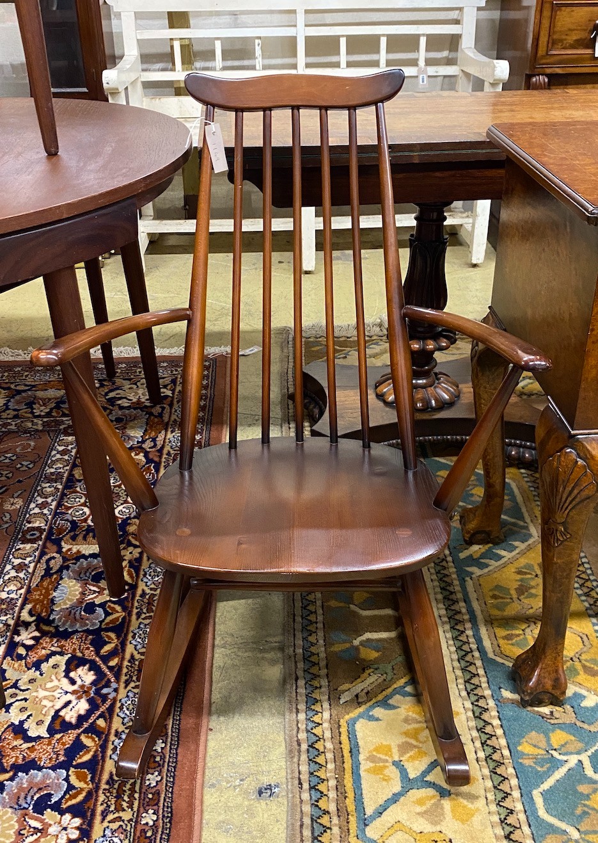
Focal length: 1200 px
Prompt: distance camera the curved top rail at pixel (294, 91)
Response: The distance between the camera and the curved top rail at pixel (294, 91) comes out to 2.10 meters.

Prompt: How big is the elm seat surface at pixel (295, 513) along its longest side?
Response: The object referred to as the elm seat surface at pixel (295, 513) is roughly 0.50 meters long.

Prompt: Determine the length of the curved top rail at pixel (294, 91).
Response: The span of the curved top rail at pixel (294, 91) along its longest direction is 0.37 meters.

